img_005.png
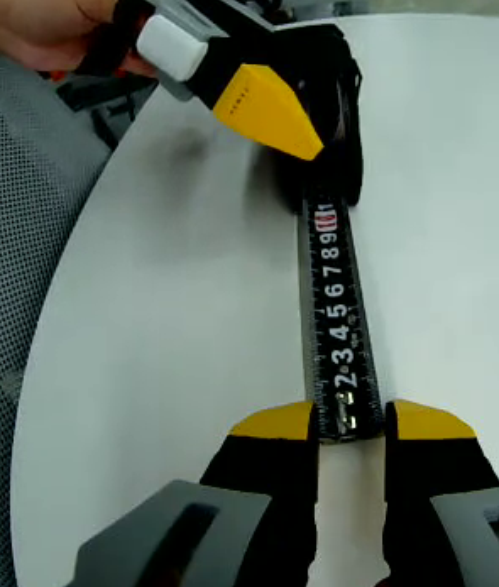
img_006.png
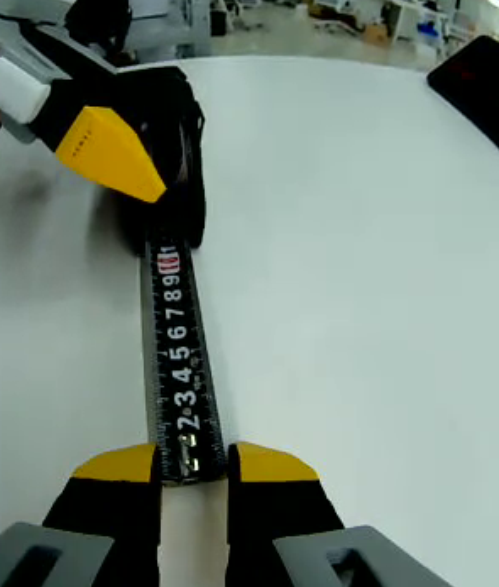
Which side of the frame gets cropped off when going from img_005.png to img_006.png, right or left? Left.
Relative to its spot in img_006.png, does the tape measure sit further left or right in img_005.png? Right.
